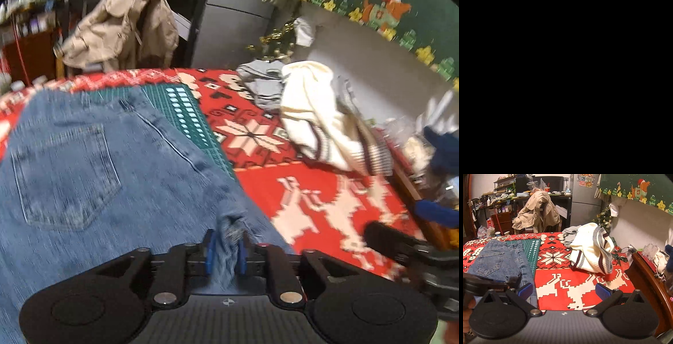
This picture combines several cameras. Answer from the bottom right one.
the red cloth at (581, 278)-pixel (579, 253) closer to camera ... red cloth at (581, 278)
more distant of pixel (492, 291) / pixel (522, 254) ... pixel (522, 254)
pixel (575, 190) distance from viewpoint (m) ... 1.192
